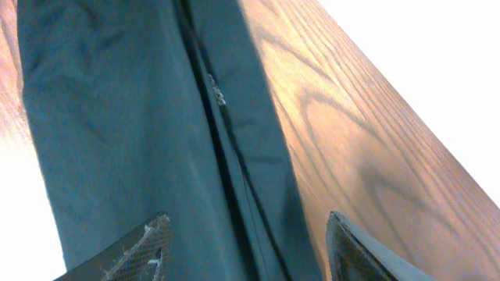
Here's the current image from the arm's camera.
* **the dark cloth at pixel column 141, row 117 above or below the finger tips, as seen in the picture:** Above.
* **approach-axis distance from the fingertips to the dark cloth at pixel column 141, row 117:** 0.158 m.
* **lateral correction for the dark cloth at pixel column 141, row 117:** Left.
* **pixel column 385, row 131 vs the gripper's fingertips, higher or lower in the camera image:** Higher.
